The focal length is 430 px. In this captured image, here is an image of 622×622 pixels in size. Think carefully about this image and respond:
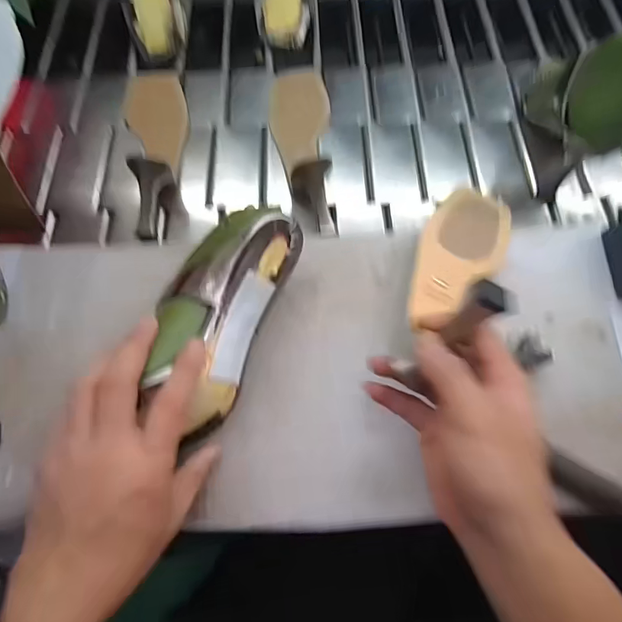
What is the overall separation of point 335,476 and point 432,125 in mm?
443

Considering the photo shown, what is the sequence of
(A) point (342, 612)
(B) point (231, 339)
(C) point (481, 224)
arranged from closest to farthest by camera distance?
(B) point (231, 339)
(C) point (481, 224)
(A) point (342, 612)

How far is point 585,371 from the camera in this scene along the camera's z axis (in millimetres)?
390

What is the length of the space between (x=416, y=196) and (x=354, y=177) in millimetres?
77

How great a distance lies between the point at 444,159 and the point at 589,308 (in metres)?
0.243

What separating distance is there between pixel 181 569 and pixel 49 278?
0.312 metres

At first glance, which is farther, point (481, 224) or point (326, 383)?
point (481, 224)

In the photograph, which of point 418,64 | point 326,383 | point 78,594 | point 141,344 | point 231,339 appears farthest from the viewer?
point 418,64

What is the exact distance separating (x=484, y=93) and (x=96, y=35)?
0.558 metres

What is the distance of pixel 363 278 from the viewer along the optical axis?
0.410m

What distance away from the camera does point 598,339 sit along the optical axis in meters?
0.396

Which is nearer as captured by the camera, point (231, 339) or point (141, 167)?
point (231, 339)

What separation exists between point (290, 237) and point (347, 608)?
39.1 cm

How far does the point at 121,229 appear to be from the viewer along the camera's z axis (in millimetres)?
493

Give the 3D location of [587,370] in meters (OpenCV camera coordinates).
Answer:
(0.241, 0.051, 0.389)

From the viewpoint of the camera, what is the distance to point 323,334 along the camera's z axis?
1.271 feet

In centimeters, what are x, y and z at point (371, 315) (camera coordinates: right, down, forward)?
(5.4, 0.4, 39.1)

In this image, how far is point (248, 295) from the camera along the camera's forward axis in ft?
1.086

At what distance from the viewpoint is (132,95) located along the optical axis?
554mm

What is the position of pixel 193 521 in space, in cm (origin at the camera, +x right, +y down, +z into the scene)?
(-8.9, 15.7, 33.0)

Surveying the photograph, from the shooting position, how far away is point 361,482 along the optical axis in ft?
1.154

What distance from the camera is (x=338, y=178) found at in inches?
20.48

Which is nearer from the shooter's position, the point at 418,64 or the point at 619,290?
the point at 619,290
